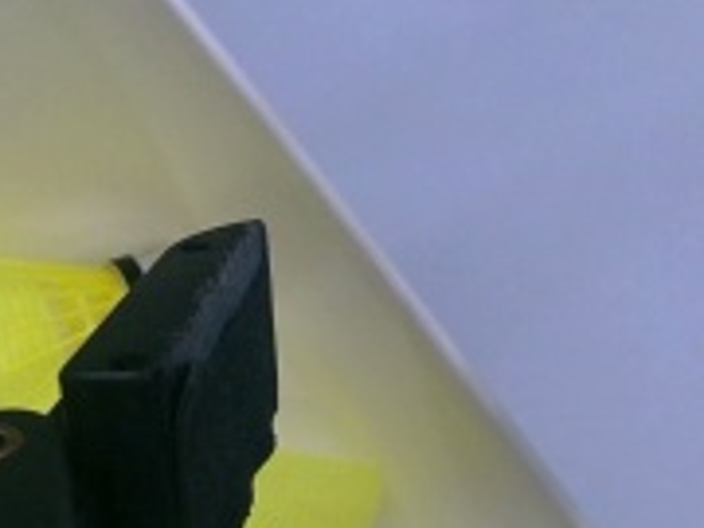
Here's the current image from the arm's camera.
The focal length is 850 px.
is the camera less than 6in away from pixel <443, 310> no
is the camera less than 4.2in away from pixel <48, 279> no
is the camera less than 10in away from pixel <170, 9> yes
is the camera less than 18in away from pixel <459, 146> yes
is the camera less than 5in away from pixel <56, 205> no
